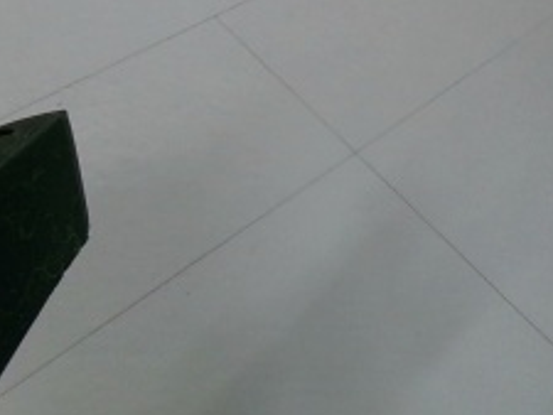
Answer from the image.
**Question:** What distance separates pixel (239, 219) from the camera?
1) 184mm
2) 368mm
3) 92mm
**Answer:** 1)

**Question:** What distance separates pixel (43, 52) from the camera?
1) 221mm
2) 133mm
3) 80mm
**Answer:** 1)

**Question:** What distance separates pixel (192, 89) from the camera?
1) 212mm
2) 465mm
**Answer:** 1)

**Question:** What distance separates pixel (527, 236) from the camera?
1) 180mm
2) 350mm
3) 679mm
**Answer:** 1)

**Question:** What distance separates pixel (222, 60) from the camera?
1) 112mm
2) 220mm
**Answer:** 2)

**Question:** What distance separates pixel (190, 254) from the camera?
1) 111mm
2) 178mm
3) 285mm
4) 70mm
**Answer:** 2)

